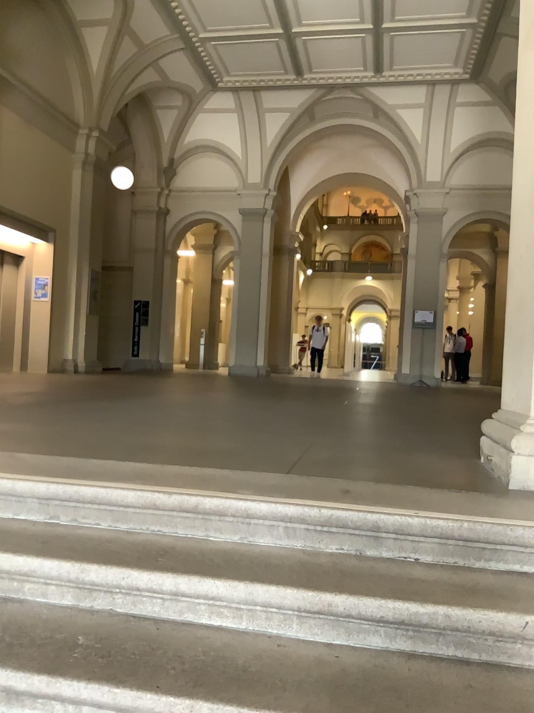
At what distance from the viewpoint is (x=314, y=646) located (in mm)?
1569

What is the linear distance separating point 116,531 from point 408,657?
3.13ft

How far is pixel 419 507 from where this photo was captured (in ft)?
6.35

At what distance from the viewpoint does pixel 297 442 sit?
3.16 m

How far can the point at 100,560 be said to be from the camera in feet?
5.65

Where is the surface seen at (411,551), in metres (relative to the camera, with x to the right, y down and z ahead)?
(0.45, 0.62, 1.84)

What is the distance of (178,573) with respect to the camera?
65.7 inches

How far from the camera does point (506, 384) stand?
2666mm

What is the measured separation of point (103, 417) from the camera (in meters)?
3.81

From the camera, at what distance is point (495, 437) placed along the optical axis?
2.75 metres

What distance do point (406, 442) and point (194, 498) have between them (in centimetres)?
166

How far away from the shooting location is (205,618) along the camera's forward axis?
1.65 meters

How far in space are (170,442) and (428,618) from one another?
170 cm

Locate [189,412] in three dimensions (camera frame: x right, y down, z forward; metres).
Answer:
(-0.55, 0.46, 4.30)

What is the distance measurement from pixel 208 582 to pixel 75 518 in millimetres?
634

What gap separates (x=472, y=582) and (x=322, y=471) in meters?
0.89

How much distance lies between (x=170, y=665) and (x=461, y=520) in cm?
96

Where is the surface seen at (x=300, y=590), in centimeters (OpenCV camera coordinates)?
(9, 65, 160)
